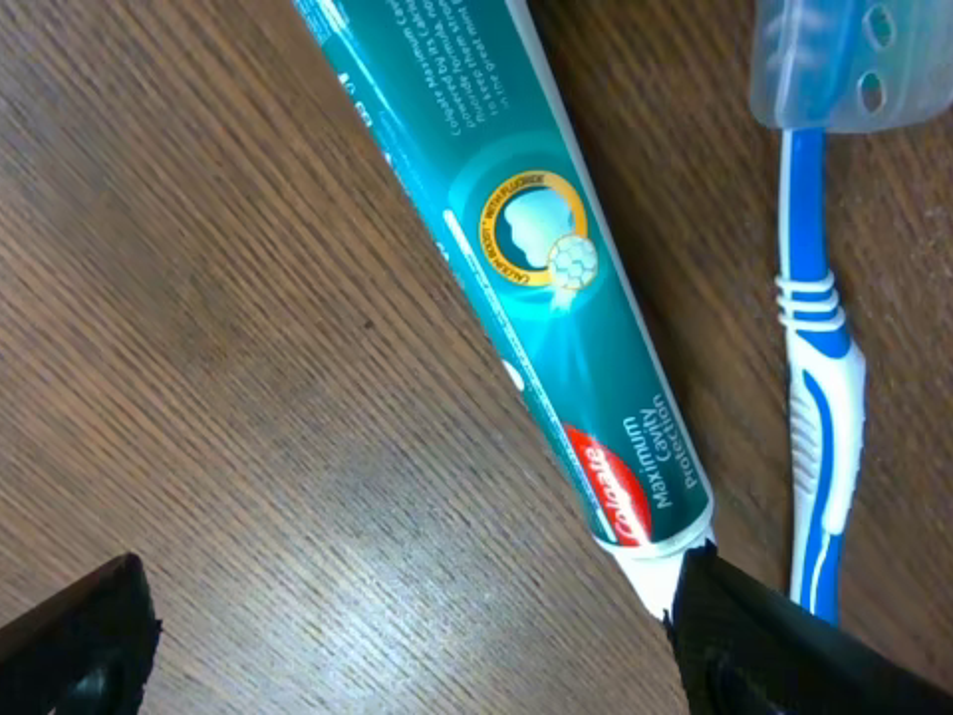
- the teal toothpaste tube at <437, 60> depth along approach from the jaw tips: 2 centimeters
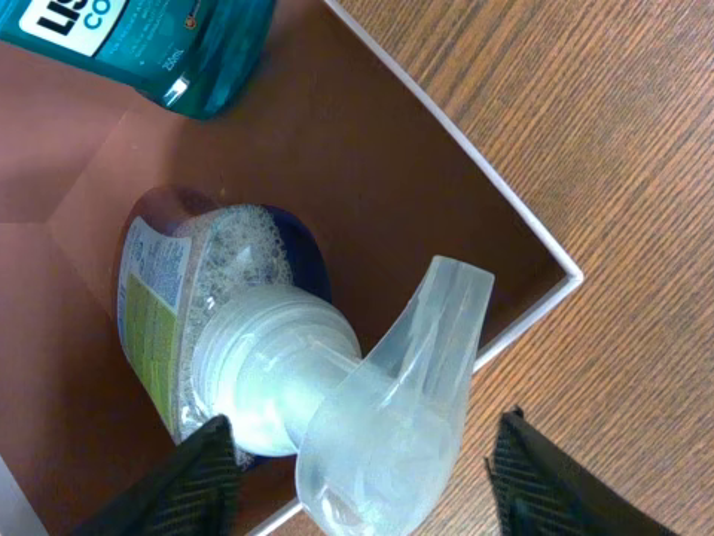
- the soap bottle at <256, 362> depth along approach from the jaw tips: 2 centimeters
